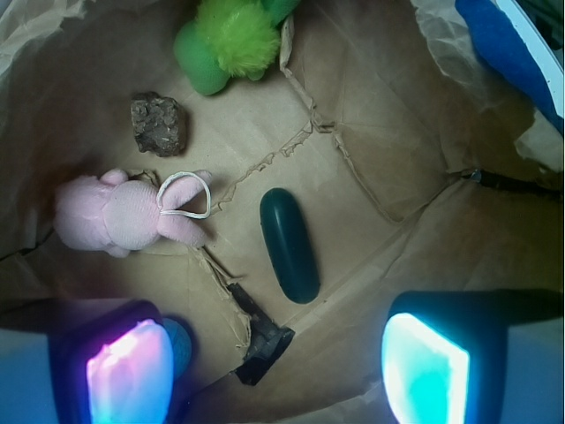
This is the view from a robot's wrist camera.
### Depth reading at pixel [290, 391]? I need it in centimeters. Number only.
16.7

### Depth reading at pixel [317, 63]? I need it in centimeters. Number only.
16.9

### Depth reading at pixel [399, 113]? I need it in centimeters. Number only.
17.8

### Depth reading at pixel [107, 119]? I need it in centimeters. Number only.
17.2

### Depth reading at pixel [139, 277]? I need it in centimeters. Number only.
19.4

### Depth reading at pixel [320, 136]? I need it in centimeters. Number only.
17.9

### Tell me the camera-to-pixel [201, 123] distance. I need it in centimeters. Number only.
18.1

